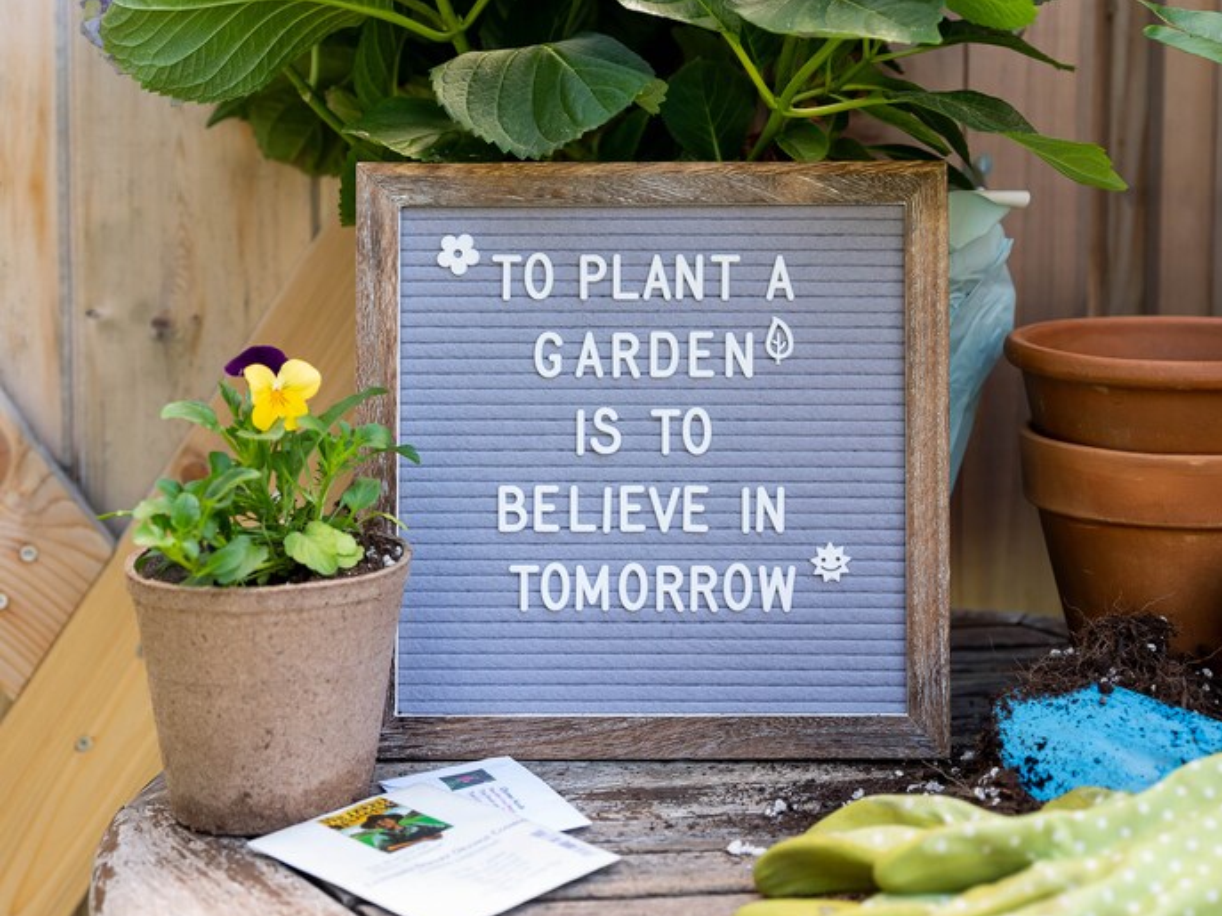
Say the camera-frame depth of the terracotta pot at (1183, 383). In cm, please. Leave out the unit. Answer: 99.3
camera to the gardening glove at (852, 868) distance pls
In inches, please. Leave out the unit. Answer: 32.5
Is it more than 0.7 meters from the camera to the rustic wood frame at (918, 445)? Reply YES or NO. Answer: YES.
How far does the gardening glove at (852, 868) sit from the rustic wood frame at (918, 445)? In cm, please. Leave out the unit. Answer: 22.6
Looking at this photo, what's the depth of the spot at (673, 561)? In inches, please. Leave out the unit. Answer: 39.0
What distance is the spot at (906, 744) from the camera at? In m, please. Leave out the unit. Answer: 0.976
